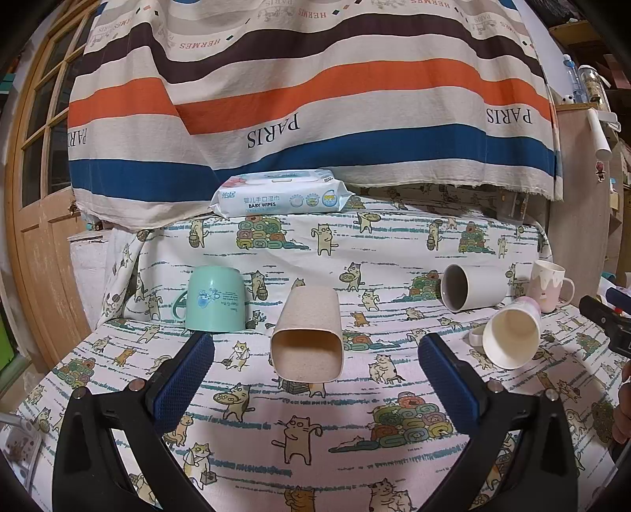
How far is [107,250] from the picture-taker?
0.33 meters

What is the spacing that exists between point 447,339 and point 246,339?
272 mm

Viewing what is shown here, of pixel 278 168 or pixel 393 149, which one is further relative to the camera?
pixel 278 168

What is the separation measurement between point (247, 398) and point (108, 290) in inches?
12.67

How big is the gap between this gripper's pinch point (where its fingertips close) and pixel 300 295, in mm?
148

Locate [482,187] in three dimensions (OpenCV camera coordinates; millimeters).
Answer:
(453, -204, 514)

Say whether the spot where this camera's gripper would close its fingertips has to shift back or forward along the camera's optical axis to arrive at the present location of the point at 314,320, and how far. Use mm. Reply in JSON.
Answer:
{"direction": "forward", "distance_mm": 95}

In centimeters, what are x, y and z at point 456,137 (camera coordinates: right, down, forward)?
(24.6, -21.8, 32.7)

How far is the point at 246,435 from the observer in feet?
0.53

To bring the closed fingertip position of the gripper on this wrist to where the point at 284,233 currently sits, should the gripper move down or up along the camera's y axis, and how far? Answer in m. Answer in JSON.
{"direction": "up", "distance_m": 0.081}

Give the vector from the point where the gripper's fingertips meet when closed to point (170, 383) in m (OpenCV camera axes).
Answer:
(-0.051, 0.008, -0.064)

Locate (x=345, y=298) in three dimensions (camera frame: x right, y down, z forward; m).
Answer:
(0.053, 0.061, 0.410)

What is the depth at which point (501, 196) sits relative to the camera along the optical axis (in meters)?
0.42

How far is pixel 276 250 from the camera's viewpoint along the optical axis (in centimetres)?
37.1

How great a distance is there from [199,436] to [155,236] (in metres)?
0.31

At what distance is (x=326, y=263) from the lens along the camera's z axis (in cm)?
39.0

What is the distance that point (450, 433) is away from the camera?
14.7cm

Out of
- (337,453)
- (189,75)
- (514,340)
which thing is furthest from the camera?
(189,75)

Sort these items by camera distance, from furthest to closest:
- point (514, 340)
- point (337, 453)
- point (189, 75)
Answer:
1. point (189, 75)
2. point (514, 340)
3. point (337, 453)

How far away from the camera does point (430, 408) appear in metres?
0.18

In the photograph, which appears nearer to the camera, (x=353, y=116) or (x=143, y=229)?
(x=143, y=229)

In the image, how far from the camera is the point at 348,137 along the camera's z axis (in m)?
0.39

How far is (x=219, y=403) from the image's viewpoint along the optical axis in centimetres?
19.5

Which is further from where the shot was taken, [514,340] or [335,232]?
[335,232]

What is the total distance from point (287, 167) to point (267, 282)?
21.9 centimetres

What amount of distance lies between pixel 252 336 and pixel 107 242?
0.34 m

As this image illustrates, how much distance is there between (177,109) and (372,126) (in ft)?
1.12
